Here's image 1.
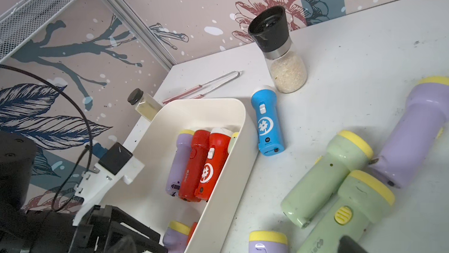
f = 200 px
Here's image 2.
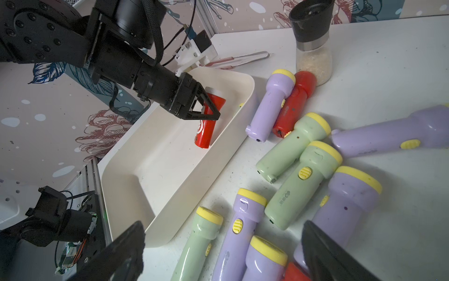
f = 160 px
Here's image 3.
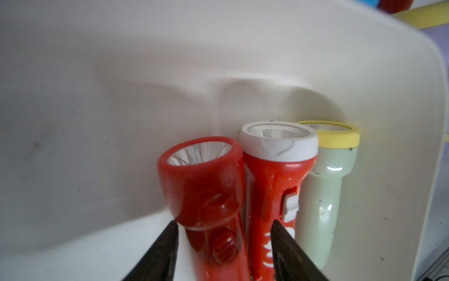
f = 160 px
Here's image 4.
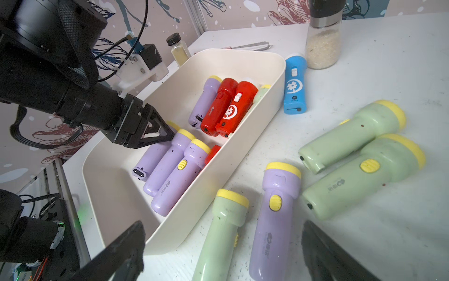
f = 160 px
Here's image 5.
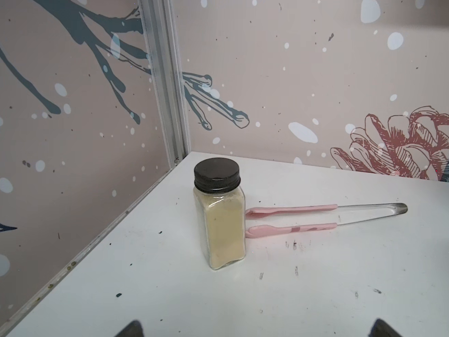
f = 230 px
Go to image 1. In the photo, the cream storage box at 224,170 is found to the left of the gripper.
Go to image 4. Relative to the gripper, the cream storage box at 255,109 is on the right.
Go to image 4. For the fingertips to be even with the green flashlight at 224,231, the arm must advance 2 inches.
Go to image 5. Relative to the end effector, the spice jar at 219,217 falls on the left.
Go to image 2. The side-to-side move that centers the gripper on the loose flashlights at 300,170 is 4 inches right.
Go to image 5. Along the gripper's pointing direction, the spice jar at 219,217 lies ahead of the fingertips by 5 inches.
